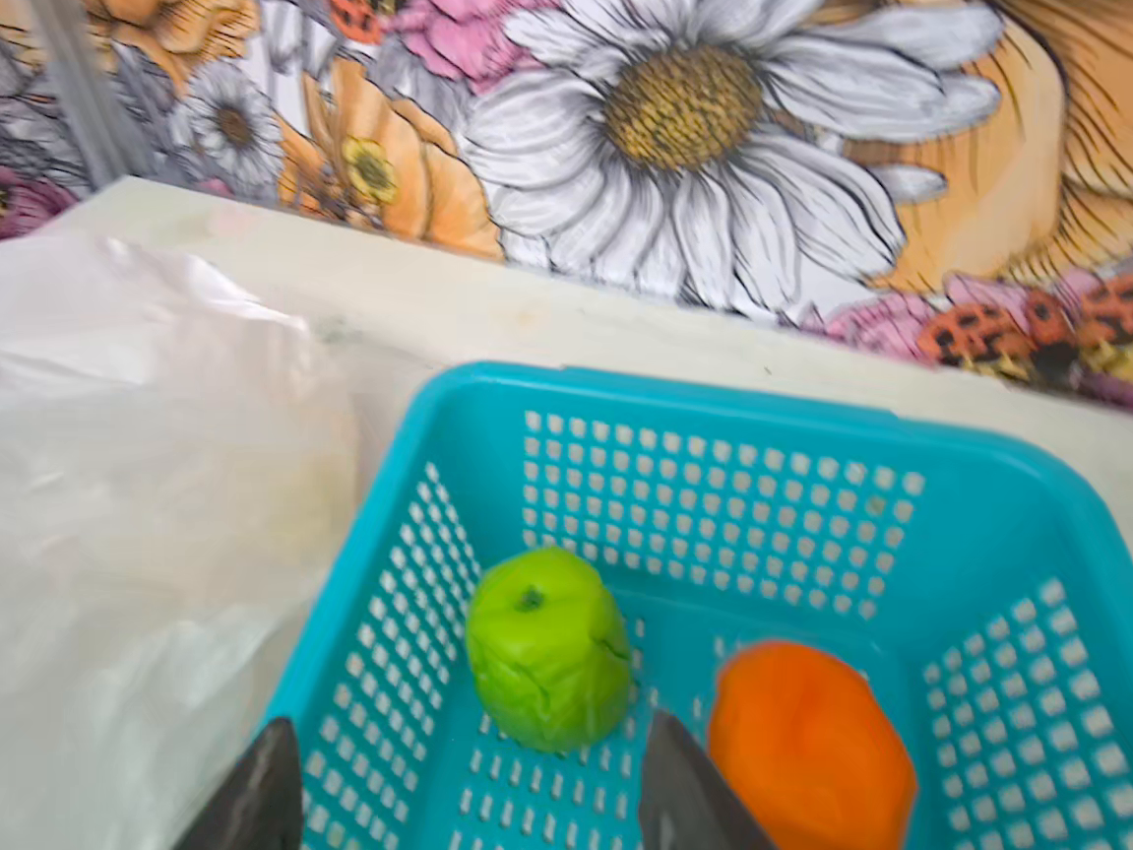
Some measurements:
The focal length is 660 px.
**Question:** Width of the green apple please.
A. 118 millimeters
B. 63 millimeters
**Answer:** B.

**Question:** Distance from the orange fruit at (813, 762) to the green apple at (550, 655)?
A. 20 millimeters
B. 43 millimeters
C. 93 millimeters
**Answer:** C.

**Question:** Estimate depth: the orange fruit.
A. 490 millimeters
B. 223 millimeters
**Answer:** B.

